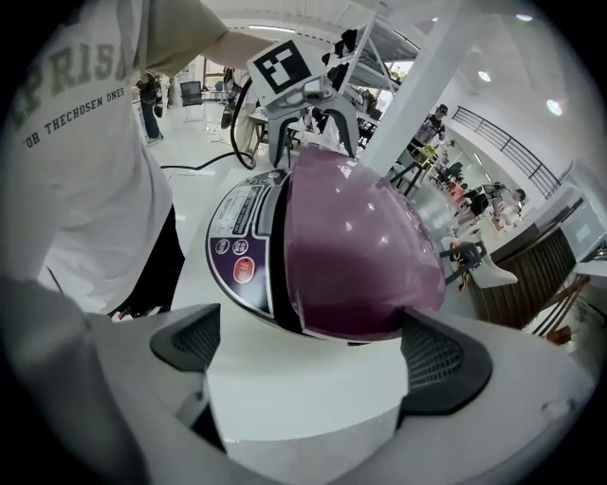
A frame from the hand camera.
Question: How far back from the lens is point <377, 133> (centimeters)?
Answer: About 103.8 cm from the camera.

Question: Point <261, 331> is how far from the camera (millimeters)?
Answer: About 264 mm.

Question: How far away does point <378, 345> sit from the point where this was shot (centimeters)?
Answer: I'd estimate 30.4 cm.

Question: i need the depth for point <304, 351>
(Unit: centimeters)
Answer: Depth: 26.2 cm.

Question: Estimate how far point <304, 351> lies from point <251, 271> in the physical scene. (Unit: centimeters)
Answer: roughly 26.3 cm

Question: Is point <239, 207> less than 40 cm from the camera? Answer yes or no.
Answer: yes

